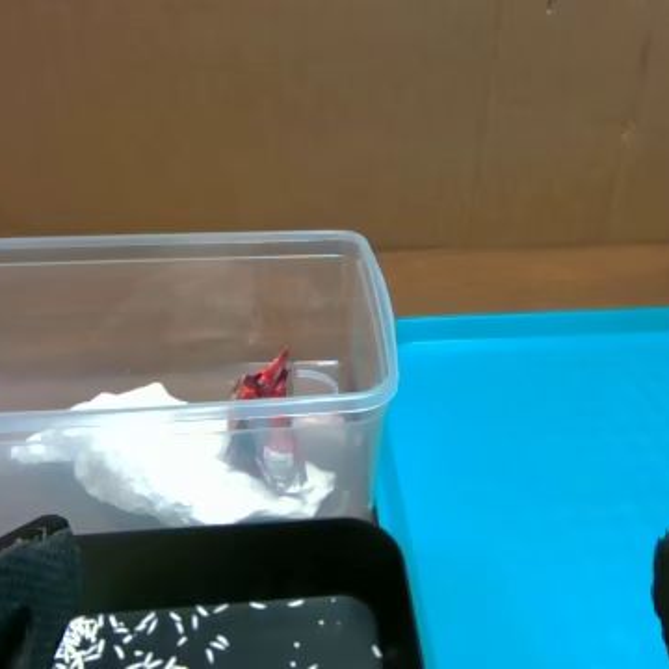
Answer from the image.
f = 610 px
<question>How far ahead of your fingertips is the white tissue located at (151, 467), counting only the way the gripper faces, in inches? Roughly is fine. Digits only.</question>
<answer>5</answer>
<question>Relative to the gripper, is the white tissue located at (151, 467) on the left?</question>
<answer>Yes.</answer>
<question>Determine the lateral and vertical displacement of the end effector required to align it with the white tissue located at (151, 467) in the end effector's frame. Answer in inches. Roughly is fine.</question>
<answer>left: 4, down: 4</answer>
